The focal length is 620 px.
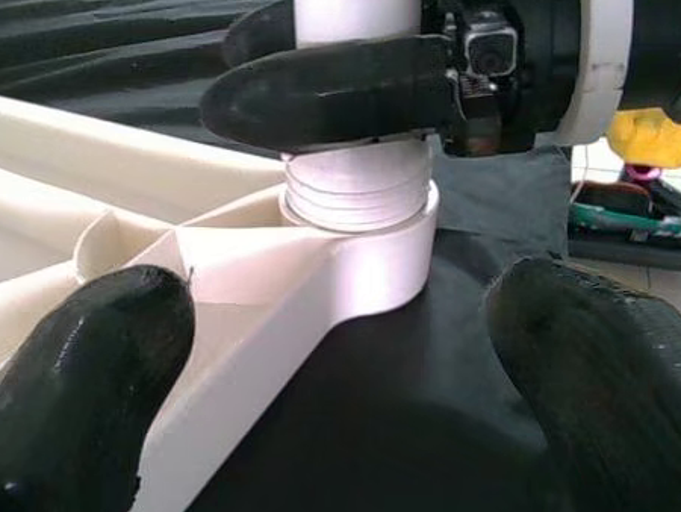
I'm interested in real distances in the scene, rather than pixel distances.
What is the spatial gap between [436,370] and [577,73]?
12.0cm

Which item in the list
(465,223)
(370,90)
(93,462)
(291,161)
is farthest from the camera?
(465,223)

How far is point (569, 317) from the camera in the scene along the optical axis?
3.24 inches

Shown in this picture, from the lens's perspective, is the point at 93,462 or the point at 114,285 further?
the point at 114,285

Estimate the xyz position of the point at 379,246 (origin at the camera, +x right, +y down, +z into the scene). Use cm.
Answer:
(1.4, -0.3, 22.8)

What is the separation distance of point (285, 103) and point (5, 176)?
0.545 feet

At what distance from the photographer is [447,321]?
0.837ft

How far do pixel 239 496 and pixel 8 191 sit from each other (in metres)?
0.174

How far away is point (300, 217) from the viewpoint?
0.745 feet

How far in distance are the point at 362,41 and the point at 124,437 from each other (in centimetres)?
12.4

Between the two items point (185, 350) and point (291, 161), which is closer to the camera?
point (185, 350)

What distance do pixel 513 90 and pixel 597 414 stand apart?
0.350ft

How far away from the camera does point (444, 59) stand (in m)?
0.157

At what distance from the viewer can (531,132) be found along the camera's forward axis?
0.567ft

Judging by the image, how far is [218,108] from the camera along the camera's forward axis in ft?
0.548

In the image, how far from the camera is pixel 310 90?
0.520 feet

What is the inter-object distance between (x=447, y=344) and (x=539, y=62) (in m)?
0.122

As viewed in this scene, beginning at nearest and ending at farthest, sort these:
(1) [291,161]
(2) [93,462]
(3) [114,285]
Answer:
(2) [93,462]
(3) [114,285]
(1) [291,161]

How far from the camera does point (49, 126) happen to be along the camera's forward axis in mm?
301

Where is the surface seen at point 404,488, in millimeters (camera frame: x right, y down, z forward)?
(20, 74, 196)

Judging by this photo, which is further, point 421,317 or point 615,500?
point 421,317

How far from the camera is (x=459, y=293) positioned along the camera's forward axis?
270 millimetres

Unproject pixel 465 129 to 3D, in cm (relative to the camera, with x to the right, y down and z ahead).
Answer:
(3.3, -3.4, 16.9)
